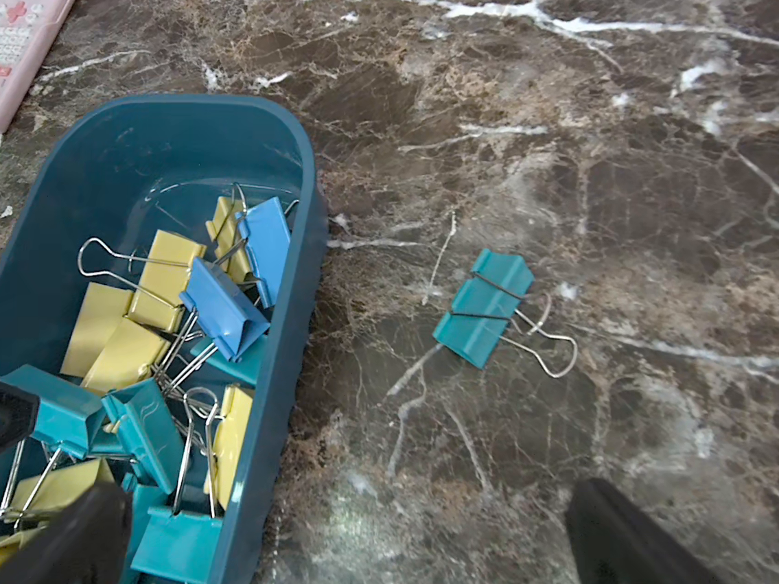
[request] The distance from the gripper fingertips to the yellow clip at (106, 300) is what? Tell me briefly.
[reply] About 22.6 cm.
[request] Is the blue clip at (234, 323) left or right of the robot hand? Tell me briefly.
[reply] Left for the blue clip at (234, 323).
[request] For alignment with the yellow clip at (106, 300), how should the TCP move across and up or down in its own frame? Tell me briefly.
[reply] You'd move 14.0 cm to the left and 6.1 cm down.
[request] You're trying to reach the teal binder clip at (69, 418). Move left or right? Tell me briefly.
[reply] The teal binder clip at (69, 418)? left.
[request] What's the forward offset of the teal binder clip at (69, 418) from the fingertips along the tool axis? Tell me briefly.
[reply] The teal binder clip at (69, 418) is 10.4 cm ahead.
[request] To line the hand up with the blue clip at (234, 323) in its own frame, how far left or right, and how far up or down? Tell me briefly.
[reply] It's 5.4 cm to the left and 4.5 cm down.
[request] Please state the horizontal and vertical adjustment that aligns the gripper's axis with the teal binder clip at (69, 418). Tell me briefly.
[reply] Shift 13.5 cm to the left and 8.4 cm down.
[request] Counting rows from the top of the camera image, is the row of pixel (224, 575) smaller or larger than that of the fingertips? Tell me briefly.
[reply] The row number is larger for pixel (224, 575).
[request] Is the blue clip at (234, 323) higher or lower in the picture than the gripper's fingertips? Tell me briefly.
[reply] In the picture, the blue clip at (234, 323) appears higher than the gripper's fingertips.
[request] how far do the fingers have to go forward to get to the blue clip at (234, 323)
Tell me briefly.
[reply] That'd be 12.4 cm.
